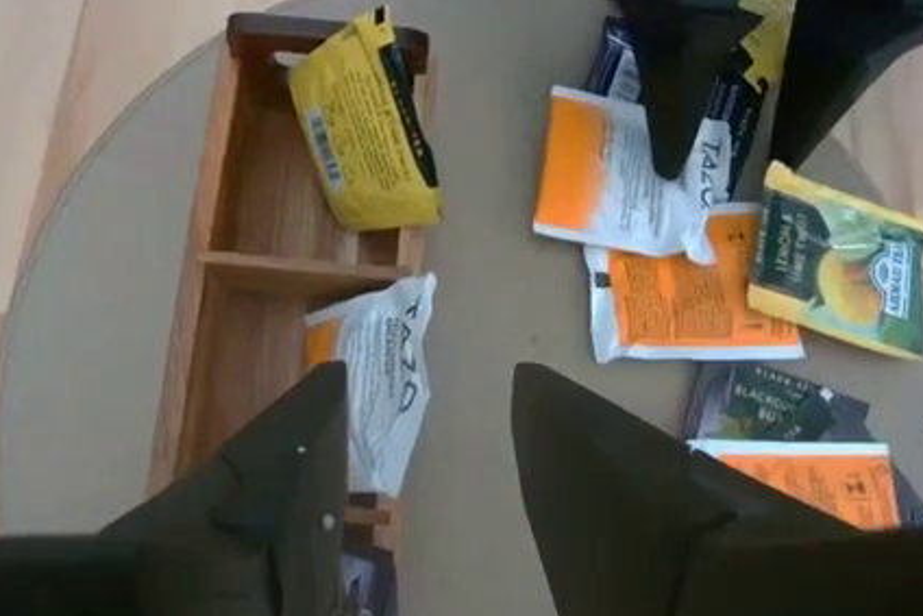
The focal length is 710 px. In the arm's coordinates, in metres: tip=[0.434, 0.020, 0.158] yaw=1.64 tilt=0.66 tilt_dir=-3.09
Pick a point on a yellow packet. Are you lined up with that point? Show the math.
Yellow packet: at (351, 81)
Spot straight below the gripper: (394, 449)
Error right in the picture ~ -0.016 m
Error up in the picture ~ 0.110 m
Picture right, in the arm's axes = (cos(yaw), sin(yaw)) = (cos(1.64), sin(1.64)) = (-0.069, 0.998)
Picture up, in the arm's axes = (-sin(yaw), cos(yaw)) = (-0.998, -0.069)
Move = error right * picture right + error up * picture up = -0.016 * (-0.069, 0.998) + 0.110 * (-0.998, -0.069) = (-0.109, -0.024) m
New position = tip + move = (0.434, 0.020) + (-0.109, -0.024) = (0.325, -0.004) m
Distance to move = sqrt((-0.109)**2 + (-0.024)**2) = 0.112 m
Lined up (within 0.02 m)? 0.112 >= 0.02, so no
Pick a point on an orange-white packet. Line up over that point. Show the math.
Orange-white packet: at (671, 314)
Spot straight below the gripper: (394, 449)
Error right in the picture ~ 0.109 m
Error up in the picture ~ 0.052 m
Picture right, in the arm's axes = (cos(yaw), sin(yaw)) = (cos(1.64), sin(1.64)) = (-0.069, 0.998)
Picture up, in the arm's axes = (-sin(yaw), cos(yaw)) = (-0.998, -0.069)
Move = error right * picture right + error up * picture up = 0.109 * (-0.069, 0.998) + 0.052 * (-0.998, -0.069) = (-0.059, 0.105) m
New position = tip + move = (0.434, 0.020) + (-0.059, 0.105) = (0.375, 0.125) m
Distance to move = sqrt((-0.059)**2 + 0.105**2) = 0.120 m
Lined up before the move (within 0.02 m)? 0.120 >= 0.02, so no
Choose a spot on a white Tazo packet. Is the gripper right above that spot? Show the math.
White Tazo packet: at (612, 205)
Spot straight below the gripper: (394, 449)
Error right in the picture ~ 0.088 m
Error up in the picture ~ 0.095 m
Picture right, in the arm's axes = (cos(yaw), sin(yaw)) = (cos(1.64), sin(1.64)) = (-0.069, 0.998)
Picture up, in the arm's axes = (-sin(yaw), cos(yaw)) = (-0.998, -0.069)
Move = error right * picture right + error up * picture up = 0.088 * (-0.069, 0.998) + 0.095 * (-0.998, -0.069) = (-0.101, 0.081) m
New position = tip + move = (0.434, 0.020) + (-0.101, 0.081) = (0.333, 0.101) m
Distance to move = sqrt((-0.101)**2 + 0.081**2) = 0.129 m
Lined up (within 0.02 m)? 0.129 >= 0.02, so no
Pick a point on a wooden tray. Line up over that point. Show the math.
Wooden tray: at (264, 188)
Spot straight below the gripper: (394, 449)
Error right in the picture ~ -0.052 m
Error up in the picture ~ 0.101 m
Picture right, in the arm's axes = (cos(yaw), sin(yaw)) = (cos(1.64), sin(1.64)) = (-0.069, 0.998)
Picture up, in the arm's axes = (-sin(yaw), cos(yaw)) = (-0.998, -0.069)
Move = error right * picture right + error up * picture up = -0.052 * (-0.069, 0.998) + 0.101 * (-0.998, -0.069) = (-0.097, -0.059) m
New position = tip + move = (0.434, 0.020) + (-0.097, -0.059) = (0.337, -0.039) m
Distance to move = sqrt((-0.097)**2 + (-0.059)**2) = 0.114 m
Lined up before the move (within 0.02 m)? 0.114 >= 0.02, so no
